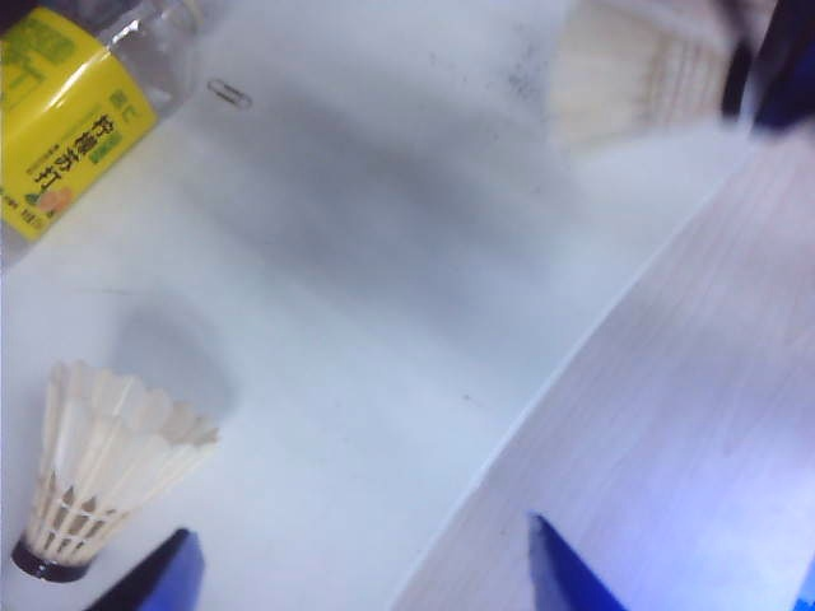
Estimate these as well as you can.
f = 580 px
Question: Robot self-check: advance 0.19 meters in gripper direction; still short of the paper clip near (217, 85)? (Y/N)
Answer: Y

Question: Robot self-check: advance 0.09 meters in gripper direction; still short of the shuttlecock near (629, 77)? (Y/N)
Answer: Y

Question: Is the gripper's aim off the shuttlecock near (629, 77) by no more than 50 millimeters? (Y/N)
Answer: N

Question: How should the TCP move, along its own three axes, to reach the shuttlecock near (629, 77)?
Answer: right: 0.089 meters, up: 0.048 meters, forward: 0.176 meters

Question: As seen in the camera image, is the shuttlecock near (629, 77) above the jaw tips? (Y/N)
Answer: Y

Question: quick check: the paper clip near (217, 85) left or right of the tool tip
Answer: left

